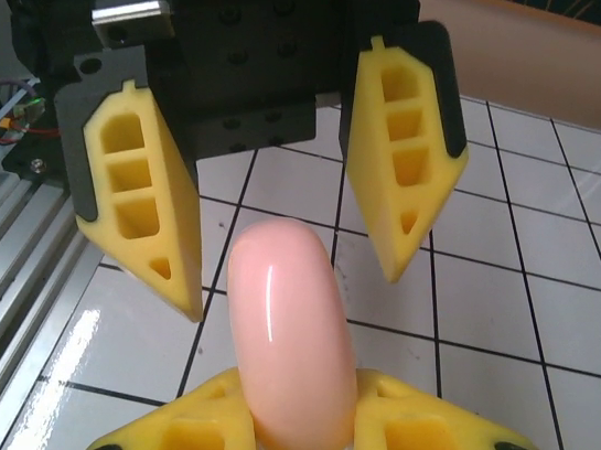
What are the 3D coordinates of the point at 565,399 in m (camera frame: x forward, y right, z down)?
(0.366, 0.225, 0.149)

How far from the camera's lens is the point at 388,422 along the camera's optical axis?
0.225ft

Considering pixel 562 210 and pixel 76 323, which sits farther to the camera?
pixel 562 210

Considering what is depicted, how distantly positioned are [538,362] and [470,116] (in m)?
0.359

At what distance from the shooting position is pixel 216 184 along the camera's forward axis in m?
0.446

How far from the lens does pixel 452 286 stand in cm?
42.1

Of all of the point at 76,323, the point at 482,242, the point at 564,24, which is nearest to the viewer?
the point at 76,323

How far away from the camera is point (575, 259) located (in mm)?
476

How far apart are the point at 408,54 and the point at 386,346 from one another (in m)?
0.290

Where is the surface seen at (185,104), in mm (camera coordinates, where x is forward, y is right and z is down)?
(152, -40, -42)

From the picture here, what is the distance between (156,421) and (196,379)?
270 millimetres

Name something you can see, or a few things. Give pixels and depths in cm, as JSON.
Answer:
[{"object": "case", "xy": [289, 333], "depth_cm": 6.8}]

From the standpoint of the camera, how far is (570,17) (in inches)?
24.35

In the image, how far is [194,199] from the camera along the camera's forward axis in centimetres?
14.2

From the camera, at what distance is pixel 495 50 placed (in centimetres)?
66.1

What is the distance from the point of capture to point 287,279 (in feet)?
0.236

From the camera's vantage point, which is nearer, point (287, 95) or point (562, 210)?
point (287, 95)
